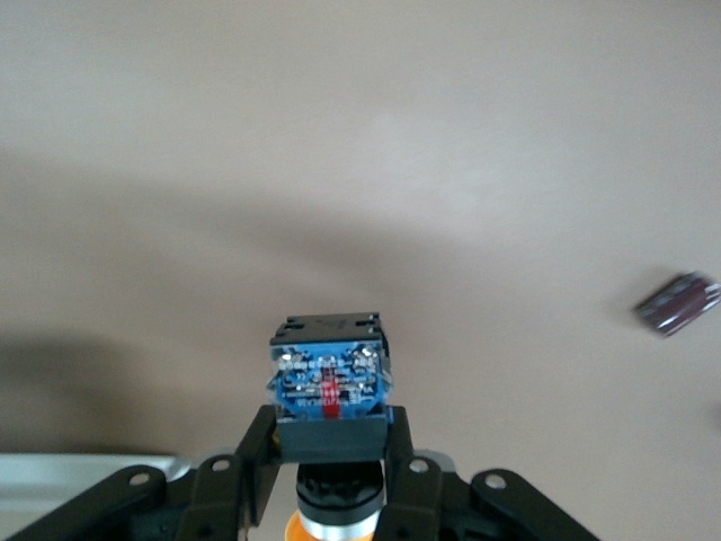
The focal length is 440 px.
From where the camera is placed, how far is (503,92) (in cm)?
34.8

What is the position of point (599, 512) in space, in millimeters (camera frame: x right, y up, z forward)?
(221, -224, 403)

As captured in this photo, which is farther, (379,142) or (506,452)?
(506,452)

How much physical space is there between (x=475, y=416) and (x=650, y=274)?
193mm

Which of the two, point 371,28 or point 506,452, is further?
point 506,452

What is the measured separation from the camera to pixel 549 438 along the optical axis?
15.54 inches

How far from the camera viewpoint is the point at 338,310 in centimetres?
39.0

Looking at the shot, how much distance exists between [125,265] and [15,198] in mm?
117

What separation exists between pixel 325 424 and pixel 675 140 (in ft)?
1.205

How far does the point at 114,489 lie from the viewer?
10.6 centimetres

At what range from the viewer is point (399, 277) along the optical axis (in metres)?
0.380

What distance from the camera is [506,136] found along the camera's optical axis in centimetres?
35.4

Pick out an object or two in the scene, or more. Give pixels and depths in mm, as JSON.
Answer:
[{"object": "blue relay", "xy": [330, 384], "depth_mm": 136}]

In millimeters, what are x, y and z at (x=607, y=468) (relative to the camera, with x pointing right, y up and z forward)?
(224, -180, 395)

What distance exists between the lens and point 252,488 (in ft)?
0.399

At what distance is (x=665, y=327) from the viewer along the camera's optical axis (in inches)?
13.76

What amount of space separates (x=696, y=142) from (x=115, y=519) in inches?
17.09
